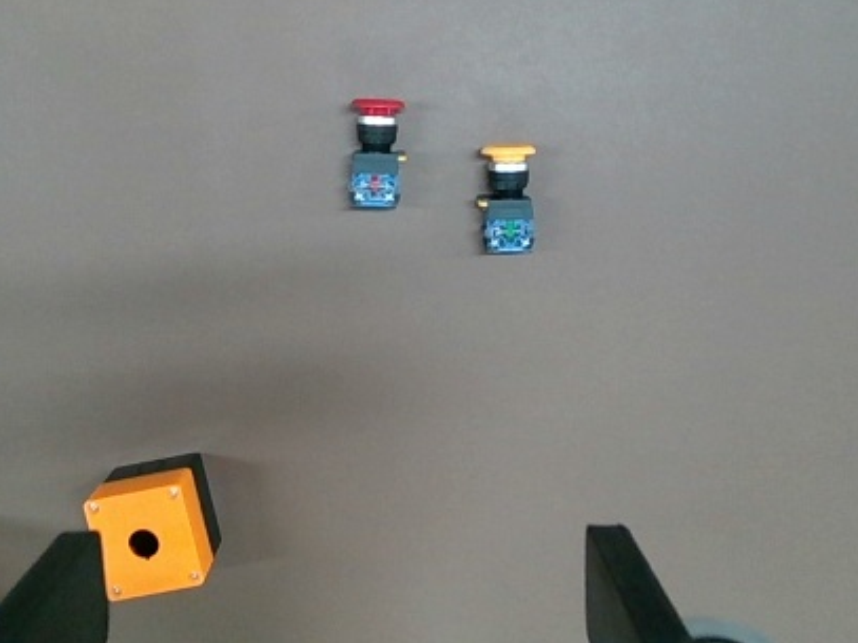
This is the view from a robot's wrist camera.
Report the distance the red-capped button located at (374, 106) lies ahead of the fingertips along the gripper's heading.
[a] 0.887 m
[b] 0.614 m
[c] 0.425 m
c
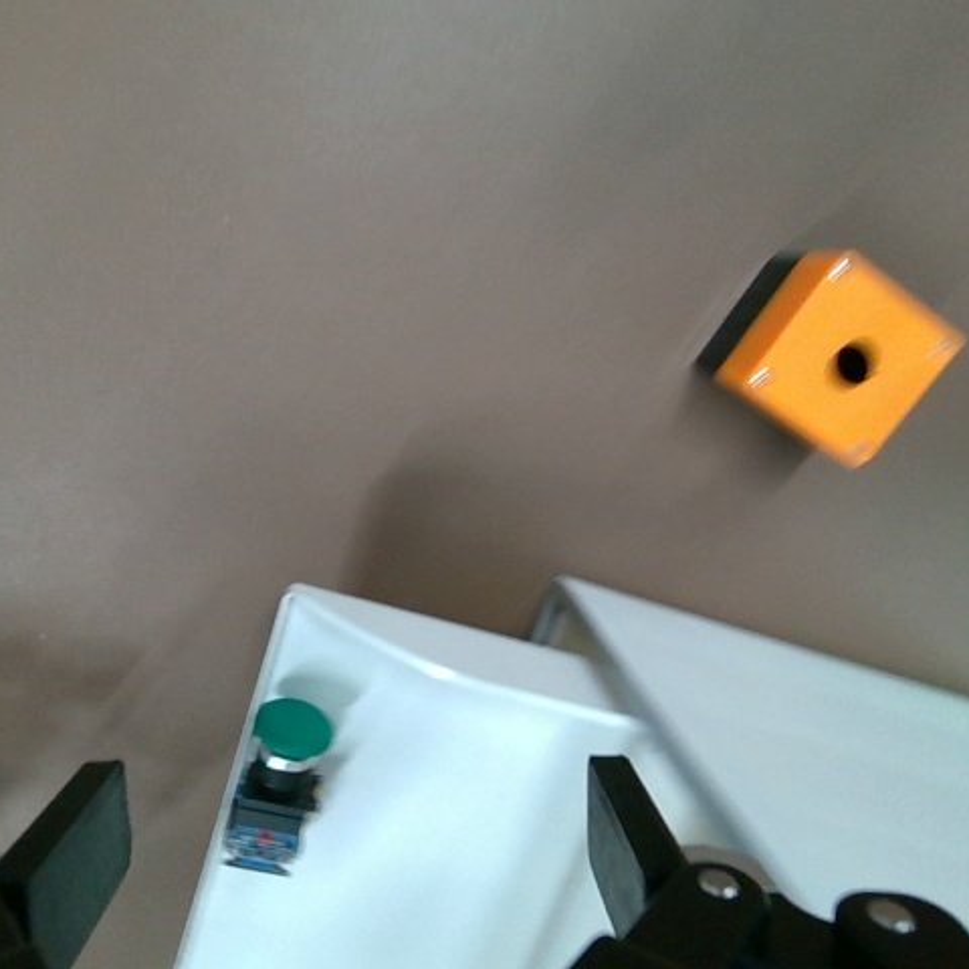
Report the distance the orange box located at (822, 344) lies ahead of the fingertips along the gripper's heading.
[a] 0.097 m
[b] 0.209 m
b
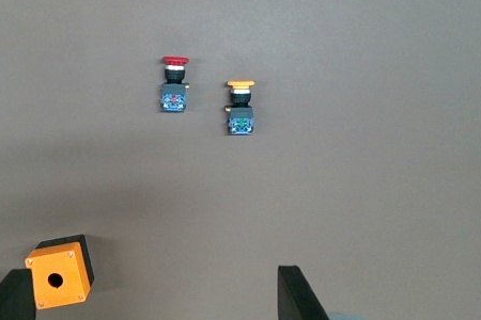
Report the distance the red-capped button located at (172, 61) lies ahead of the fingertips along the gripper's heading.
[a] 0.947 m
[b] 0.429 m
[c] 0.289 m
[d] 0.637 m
b
